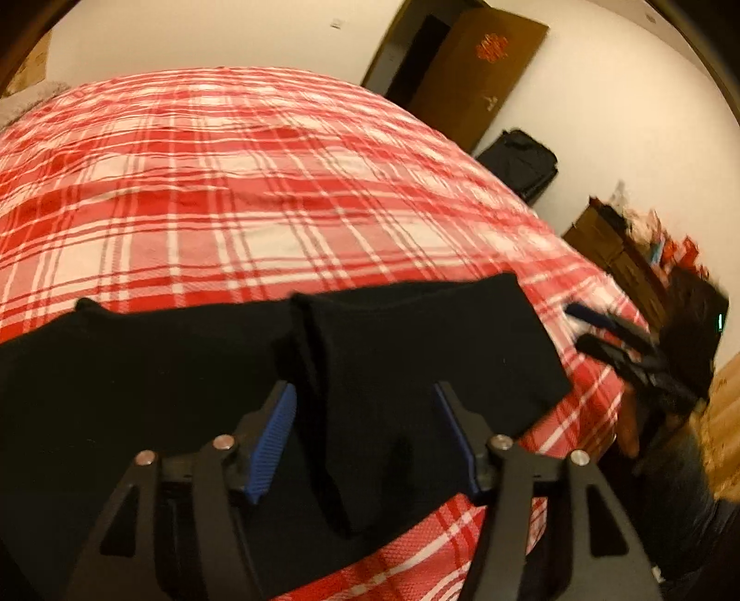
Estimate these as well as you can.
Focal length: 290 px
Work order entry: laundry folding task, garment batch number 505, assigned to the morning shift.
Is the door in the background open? Yes, it is open.
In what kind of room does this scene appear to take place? A bedroom
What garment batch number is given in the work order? Batch number 505
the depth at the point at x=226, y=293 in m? 0.171 meters.
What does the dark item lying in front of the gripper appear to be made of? It appears to be made of soft fabric.
